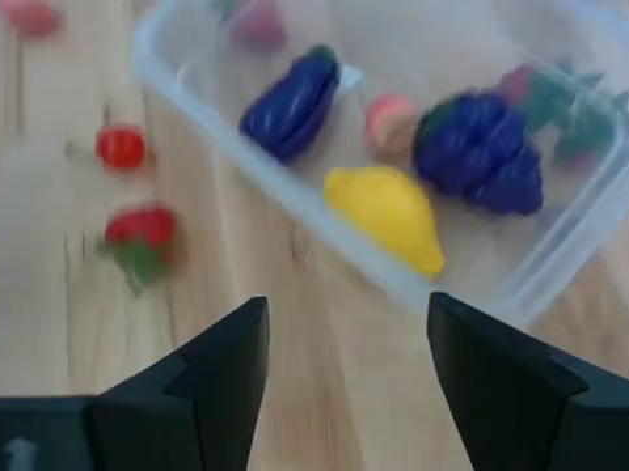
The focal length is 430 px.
[request] How far are the fingers' ends from the yellow lemon?
[reply] Roughly 8.0cm
[request] Tool frame: the pink fruit at column 257, row 33's up/down offset from the tool axis?
[reply] Up by 8.7cm
[request] After a 30cm push forward along its pointing axis, is the end effector still shy of the pink fruit at column 257, row 33?
[reply] No
[request] Lateral shift needed to align the end effector with the pink fruit at column 257, row 33?
[reply] Left by 4.1cm
